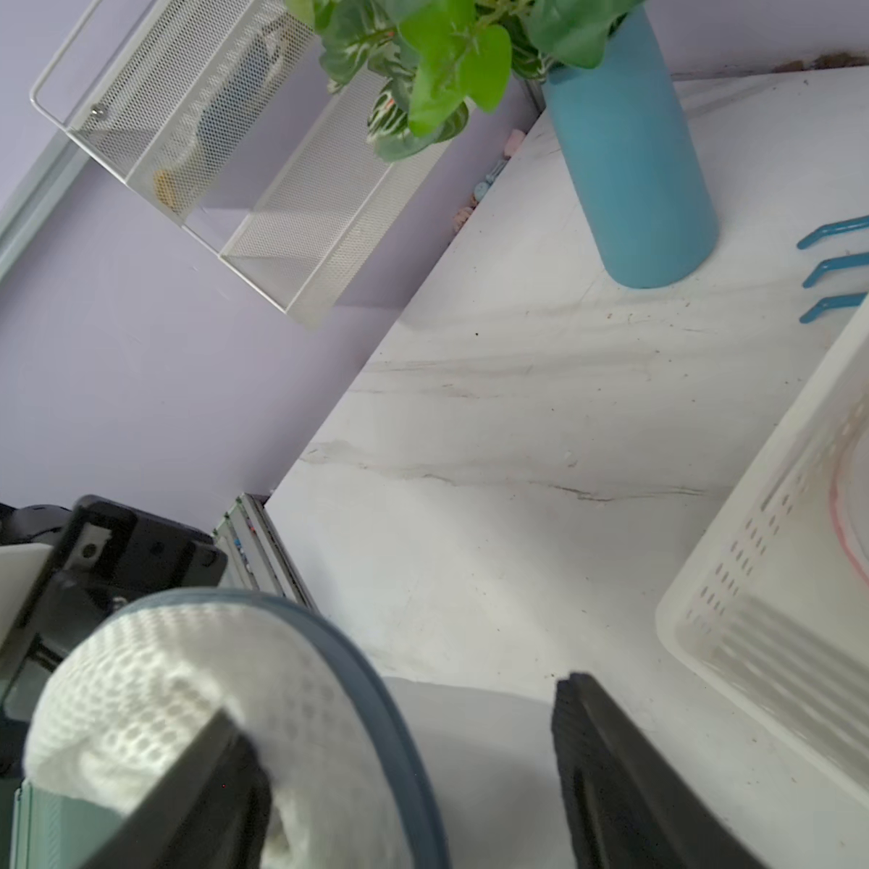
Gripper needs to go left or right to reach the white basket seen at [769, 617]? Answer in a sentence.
It's right for the white basket seen at [769, 617].
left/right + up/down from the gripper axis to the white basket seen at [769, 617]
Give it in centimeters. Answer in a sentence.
Move 22.8 cm right and 15.5 cm down.
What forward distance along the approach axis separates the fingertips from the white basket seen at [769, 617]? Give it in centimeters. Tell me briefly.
The white basket seen at [769, 617]: 16.7 cm.
